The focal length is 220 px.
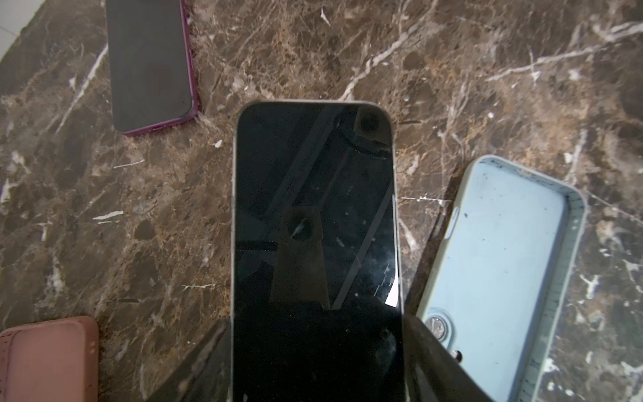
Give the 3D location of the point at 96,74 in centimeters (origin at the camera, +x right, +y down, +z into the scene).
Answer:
(-20.1, -10.7, 20.4)

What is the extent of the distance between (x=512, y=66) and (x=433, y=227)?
0.438 feet

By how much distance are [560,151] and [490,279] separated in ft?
0.331

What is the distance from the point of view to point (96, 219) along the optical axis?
182mm

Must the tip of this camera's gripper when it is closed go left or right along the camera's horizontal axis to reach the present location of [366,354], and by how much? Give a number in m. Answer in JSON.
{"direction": "right", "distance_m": 0.019}

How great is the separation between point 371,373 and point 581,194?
184mm

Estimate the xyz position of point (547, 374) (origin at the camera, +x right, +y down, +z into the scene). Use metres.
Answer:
(0.144, 0.102, 0.141)

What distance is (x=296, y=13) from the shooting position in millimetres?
197

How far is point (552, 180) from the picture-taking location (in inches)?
6.07

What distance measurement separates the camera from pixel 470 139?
0.549 ft

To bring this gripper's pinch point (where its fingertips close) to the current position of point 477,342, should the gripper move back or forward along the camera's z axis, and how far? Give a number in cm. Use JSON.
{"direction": "forward", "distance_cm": 5.1}

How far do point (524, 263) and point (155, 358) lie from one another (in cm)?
26.3

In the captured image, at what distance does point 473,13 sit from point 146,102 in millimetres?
276

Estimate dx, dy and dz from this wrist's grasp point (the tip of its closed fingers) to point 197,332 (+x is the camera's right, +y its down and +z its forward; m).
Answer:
(-0.086, 0.037, 0.067)

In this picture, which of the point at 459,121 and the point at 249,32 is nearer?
the point at 459,121

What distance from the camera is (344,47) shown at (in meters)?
0.188

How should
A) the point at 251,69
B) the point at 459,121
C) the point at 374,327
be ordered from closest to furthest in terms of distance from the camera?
1. the point at 374,327
2. the point at 459,121
3. the point at 251,69

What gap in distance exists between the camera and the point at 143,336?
164 millimetres

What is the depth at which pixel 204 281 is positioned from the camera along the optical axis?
0.542 ft

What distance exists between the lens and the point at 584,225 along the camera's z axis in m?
0.152

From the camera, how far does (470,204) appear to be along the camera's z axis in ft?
0.519

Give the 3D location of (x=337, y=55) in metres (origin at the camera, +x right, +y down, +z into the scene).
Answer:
(0.016, -0.113, 0.187)

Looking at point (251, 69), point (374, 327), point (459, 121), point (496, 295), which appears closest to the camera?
point (374, 327)

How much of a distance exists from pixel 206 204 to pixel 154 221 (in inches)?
1.72

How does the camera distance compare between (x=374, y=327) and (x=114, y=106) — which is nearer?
(x=374, y=327)

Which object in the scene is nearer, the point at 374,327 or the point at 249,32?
the point at 374,327

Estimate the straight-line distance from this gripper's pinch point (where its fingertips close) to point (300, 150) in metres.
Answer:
0.071
